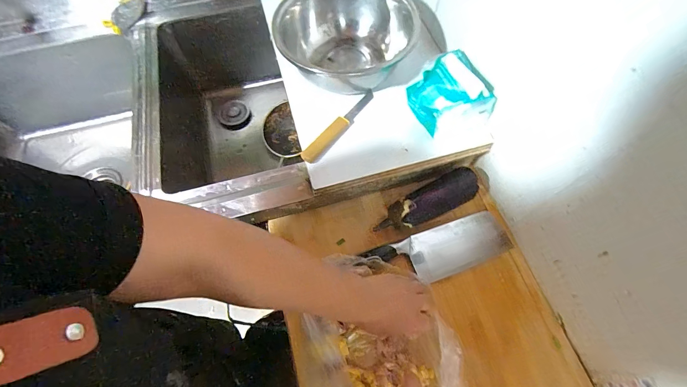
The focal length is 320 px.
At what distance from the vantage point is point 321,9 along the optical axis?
58.5 centimetres

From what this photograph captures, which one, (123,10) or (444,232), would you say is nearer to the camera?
(444,232)

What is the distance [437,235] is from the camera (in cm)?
52.7

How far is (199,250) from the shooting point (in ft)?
0.82

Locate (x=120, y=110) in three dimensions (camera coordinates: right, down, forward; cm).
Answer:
(-60.5, -22.6, 86.3)

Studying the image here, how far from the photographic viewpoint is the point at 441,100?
48.5 centimetres

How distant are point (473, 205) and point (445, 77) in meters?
0.22

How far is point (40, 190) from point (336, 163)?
1.138ft

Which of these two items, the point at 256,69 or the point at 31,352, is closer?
the point at 31,352

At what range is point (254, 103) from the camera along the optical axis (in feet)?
3.07

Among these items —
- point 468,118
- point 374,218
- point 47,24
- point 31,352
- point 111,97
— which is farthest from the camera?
point 111,97

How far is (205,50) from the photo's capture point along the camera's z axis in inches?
31.56

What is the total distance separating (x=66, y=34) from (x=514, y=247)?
1023 mm

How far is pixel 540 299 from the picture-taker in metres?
0.49

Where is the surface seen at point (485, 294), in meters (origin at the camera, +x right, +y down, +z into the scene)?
(0.221, 0.157, 0.495)

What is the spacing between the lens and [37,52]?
726 millimetres

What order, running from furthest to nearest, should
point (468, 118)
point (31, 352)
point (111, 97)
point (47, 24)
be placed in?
point (111, 97) > point (47, 24) > point (468, 118) > point (31, 352)

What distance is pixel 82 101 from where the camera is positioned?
0.82 m

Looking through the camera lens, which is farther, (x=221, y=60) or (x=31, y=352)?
(x=221, y=60)

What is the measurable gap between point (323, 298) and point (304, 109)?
0.36 m

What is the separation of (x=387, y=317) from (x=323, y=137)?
28.9cm

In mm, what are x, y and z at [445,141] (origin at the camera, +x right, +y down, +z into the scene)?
(163, -83, 507)

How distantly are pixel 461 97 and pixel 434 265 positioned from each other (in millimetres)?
262
